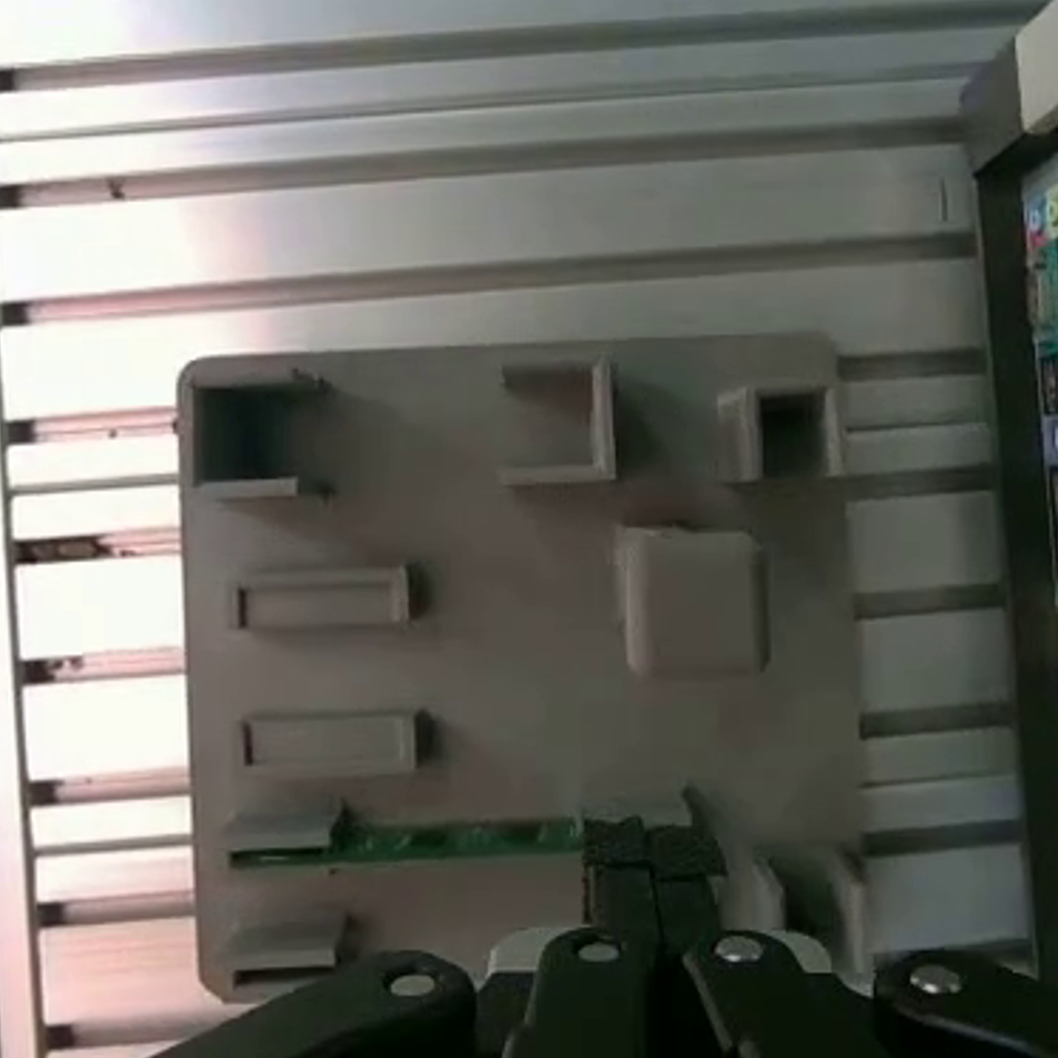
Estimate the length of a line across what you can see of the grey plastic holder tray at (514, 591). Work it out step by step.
Physical size ≈ 21.6 cm
Edges: (189, 679), (855, 649)
Size in the image = √((855 − 189)² + (679 − 649)²) = 667 px
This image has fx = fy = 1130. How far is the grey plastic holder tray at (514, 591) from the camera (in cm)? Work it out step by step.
Depth = focal length × physical size / size in the image = 1130 × 21.6 / 667 = 36.6 cm
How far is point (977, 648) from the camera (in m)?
0.374
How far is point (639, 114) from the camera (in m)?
0.378
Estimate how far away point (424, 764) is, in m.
0.362
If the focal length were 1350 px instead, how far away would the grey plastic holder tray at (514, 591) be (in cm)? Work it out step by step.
Depth = focal length × physical size / size in the image = 1350 × 21.6 / 667 = 43.7 cm
